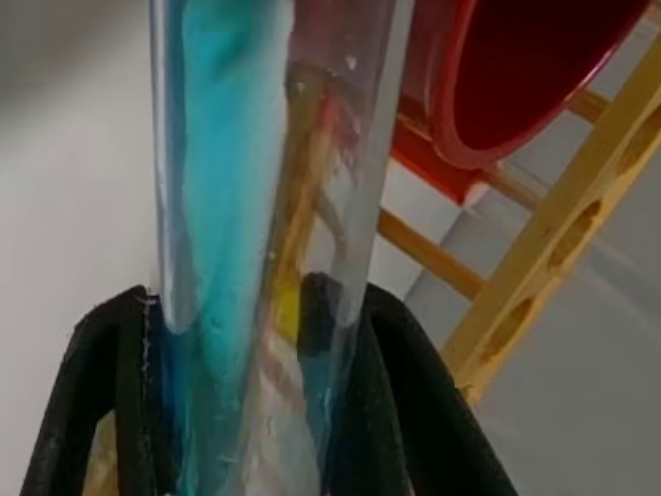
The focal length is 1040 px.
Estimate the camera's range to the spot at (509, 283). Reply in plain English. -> The spot at (509, 283) sits 0.27 m from the camera.
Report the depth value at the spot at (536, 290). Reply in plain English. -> The estimated depth of the spot at (536, 290) from the camera is 0.29 m.
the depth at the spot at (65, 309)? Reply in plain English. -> The distance between the lens and the spot at (65, 309) is 0.27 m.
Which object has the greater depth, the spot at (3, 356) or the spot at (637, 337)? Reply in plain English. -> Out of the spot at (3, 356) and the spot at (637, 337), the one further from the camera is the spot at (637, 337).
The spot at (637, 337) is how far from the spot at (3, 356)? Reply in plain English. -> A string stretched from the spot at (3, 356) to the spot at (637, 337) would measure 0.30 m.
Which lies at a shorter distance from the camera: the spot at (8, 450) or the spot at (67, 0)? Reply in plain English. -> Between the spot at (8, 450) and the spot at (67, 0), the one that comes first in depth is the spot at (67, 0).
